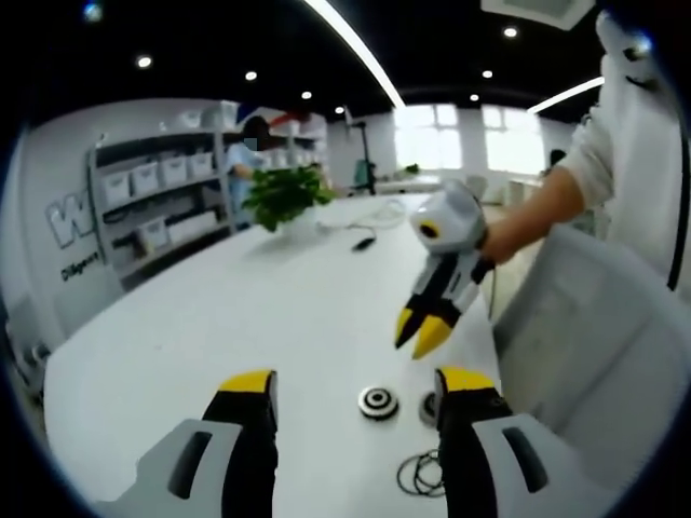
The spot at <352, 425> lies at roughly 204 millimeters from the camera.
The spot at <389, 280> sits 503 millimeters from the camera.
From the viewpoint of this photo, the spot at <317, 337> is 355 millimeters away.
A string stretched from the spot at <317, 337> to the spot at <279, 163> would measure 3421 millimeters.
